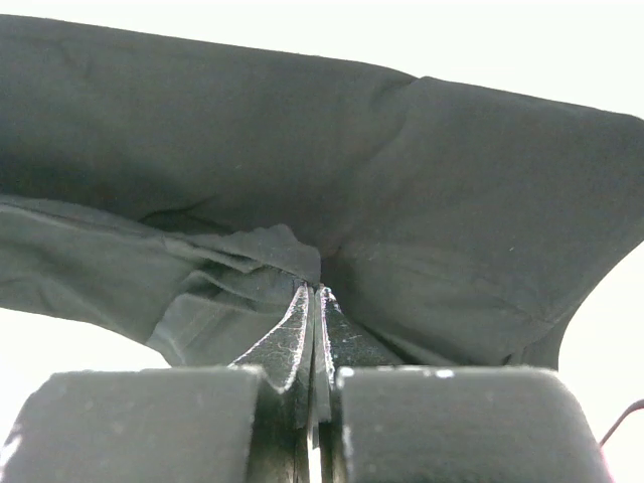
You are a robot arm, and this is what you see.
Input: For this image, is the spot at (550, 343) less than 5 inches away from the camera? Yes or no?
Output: No.
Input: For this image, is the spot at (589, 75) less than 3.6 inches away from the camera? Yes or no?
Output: No.
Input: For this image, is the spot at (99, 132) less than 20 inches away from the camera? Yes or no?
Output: Yes.
